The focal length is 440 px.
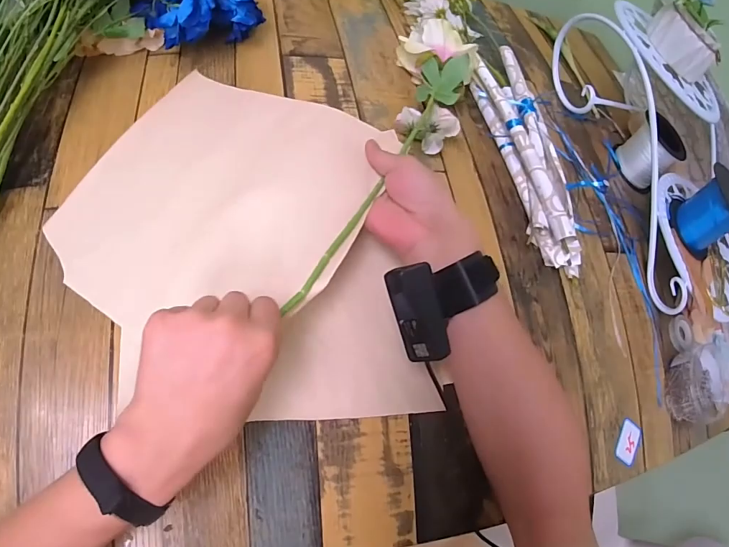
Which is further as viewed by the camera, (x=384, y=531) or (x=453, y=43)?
(x=453, y=43)

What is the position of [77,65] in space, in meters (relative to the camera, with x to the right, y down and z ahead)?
(-0.338, -0.271, 0.421)

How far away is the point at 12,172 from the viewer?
1.135 feet

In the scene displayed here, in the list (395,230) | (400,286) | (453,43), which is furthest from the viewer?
(453,43)

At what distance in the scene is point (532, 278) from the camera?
453 millimetres

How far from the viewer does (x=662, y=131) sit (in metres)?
0.498

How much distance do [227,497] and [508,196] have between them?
1.383 feet

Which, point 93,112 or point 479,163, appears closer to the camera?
point 93,112

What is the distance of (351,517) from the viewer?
31.7 cm

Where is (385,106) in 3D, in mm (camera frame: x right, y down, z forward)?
(31, -196, 498)

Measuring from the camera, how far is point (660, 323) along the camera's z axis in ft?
1.615

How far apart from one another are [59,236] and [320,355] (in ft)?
0.866

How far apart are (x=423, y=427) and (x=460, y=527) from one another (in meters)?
0.099

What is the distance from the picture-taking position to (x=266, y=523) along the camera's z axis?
0.297m

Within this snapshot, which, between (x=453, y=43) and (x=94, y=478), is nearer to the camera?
(x=94, y=478)

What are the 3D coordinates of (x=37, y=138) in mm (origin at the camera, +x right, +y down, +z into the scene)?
(-345, -158, 370)

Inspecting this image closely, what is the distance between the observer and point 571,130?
1.936ft

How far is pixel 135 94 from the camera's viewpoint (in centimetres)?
42.0

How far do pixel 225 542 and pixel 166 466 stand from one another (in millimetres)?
121

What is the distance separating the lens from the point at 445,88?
17.77 inches

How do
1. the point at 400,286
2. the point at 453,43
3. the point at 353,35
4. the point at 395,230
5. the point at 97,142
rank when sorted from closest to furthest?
1. the point at 400,286
2. the point at 395,230
3. the point at 97,142
4. the point at 453,43
5. the point at 353,35

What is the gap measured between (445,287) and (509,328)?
0.198 ft

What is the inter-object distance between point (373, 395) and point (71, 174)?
0.360 metres
